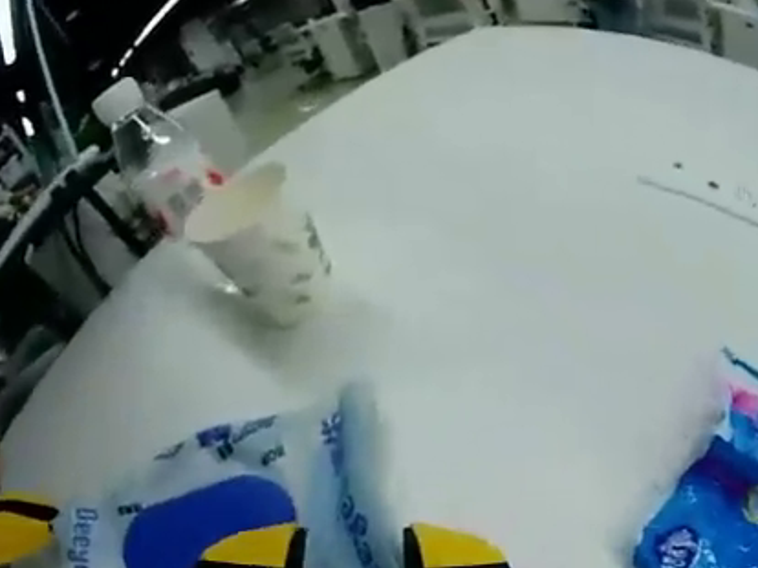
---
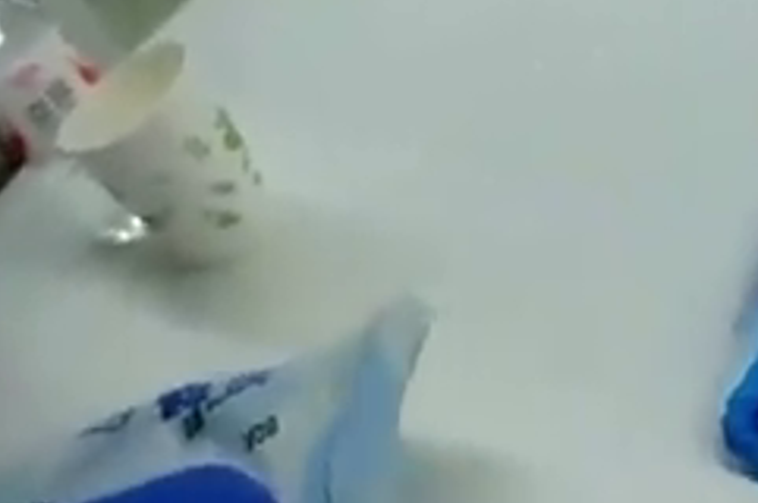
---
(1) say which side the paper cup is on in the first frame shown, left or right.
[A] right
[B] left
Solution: [B]
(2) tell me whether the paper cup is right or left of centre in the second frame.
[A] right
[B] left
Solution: [B]
